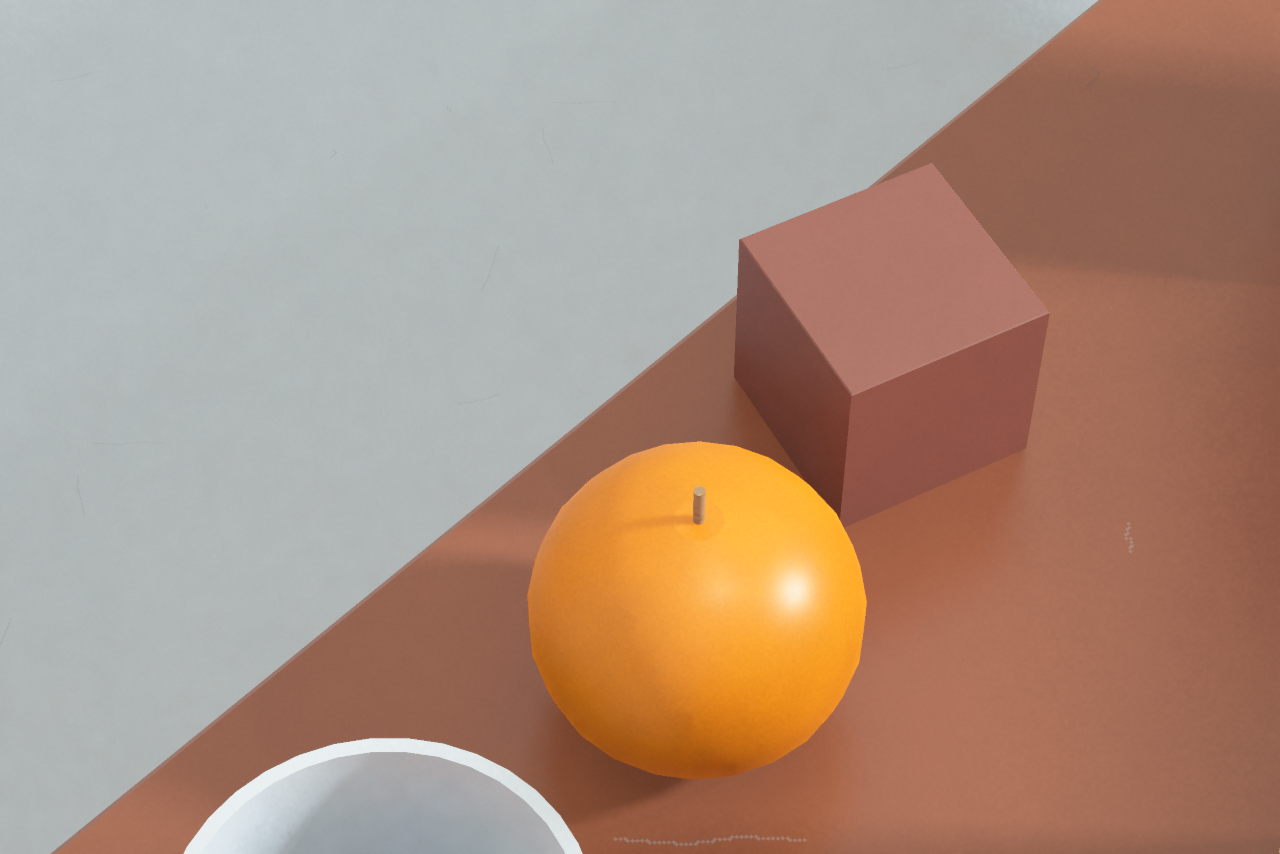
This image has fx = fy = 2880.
Relative to the camera, is the surface at column 752, row 473 nearer than the surface at column 255, row 546? Reply YES or NO.
Answer:
YES
how far the block at column 887, row 343 from the surface at column 433, row 692
Answer:
129 millimeters
How far is the surface at column 919, row 440 located from the surface at column 752, row 473?
Answer:
69 millimeters
From the camera's point of view, is the surface at column 727, row 760 more than 1200 millimeters away? Reply YES or NO.
Answer:
NO
What's the distance from my viewpoint to the block at column 887, row 343?
Answer:
644 millimeters
Where along the depth axis is the surface at column 729, row 284, counting from the camera?
Answer:
1663 millimeters
